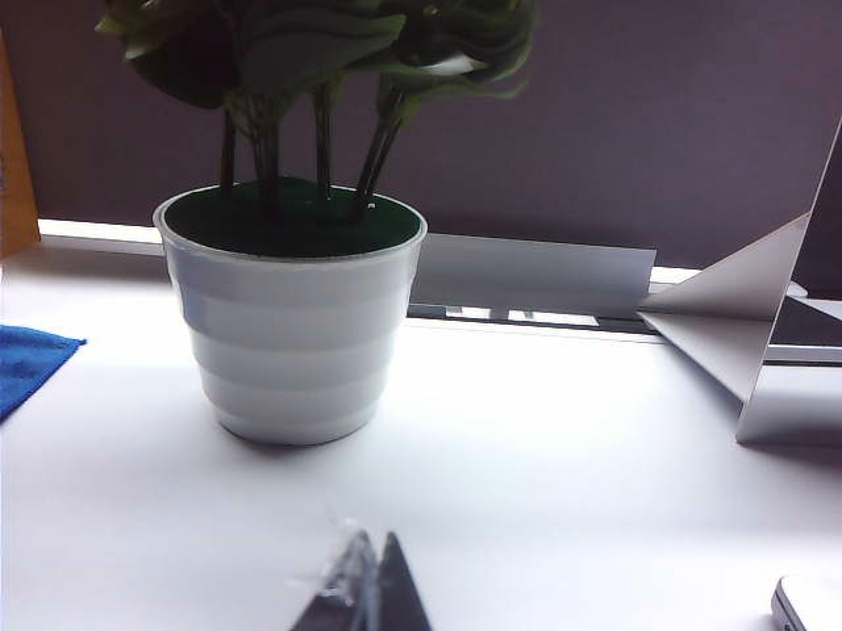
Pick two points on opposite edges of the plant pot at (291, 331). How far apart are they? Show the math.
Real span ≈ 12.7 cm
Edge pixels: (182, 314), (401, 324)
Apparent span = √((401 - 182)² + (324 - 314)²) = 219 px
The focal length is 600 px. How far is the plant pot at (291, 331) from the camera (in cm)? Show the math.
Depth = focal length × real span / apparent span = 600 × 12.7 / 219 = 34.8 cm
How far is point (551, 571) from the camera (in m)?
0.30
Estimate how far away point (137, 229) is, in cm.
66.6
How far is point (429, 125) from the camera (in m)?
0.61
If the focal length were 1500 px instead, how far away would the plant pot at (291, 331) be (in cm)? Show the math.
Depth = focal length × real span / apparent span = 1500 × 12.7 / 219 = 87.0 cm
